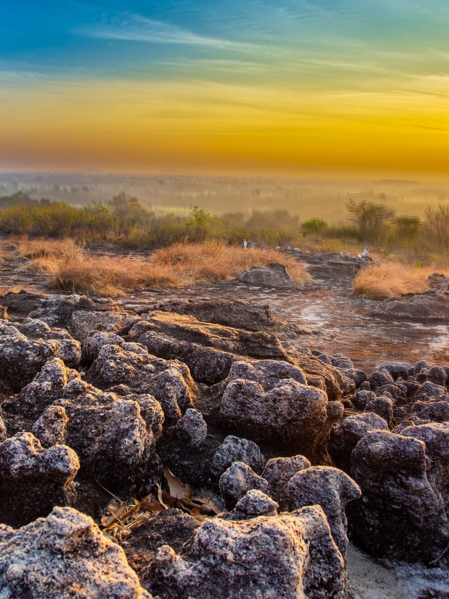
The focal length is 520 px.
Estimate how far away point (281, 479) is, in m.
2.381
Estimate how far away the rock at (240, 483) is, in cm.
229.1
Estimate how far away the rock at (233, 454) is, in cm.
261.7
